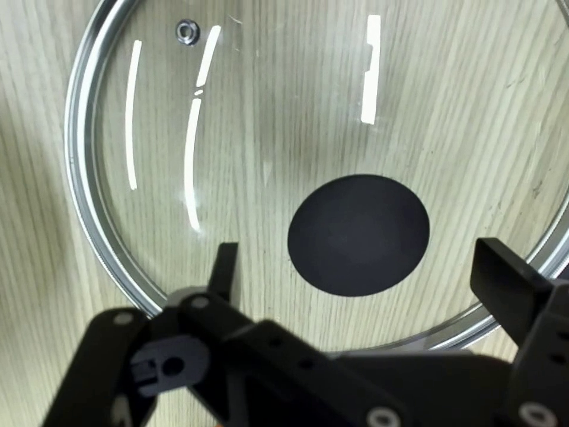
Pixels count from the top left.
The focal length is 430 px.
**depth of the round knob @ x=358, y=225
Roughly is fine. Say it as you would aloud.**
seven inches

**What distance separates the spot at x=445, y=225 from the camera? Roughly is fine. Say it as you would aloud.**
ten inches

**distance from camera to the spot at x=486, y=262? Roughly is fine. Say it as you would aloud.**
six inches

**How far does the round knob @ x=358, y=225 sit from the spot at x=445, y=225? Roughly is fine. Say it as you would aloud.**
four inches

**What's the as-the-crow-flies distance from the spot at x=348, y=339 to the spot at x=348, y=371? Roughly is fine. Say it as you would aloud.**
nine inches

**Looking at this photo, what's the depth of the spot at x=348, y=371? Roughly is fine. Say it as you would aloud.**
three inches

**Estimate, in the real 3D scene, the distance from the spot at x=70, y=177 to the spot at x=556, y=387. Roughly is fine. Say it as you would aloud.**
nine inches

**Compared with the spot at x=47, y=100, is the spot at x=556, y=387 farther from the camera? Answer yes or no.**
no

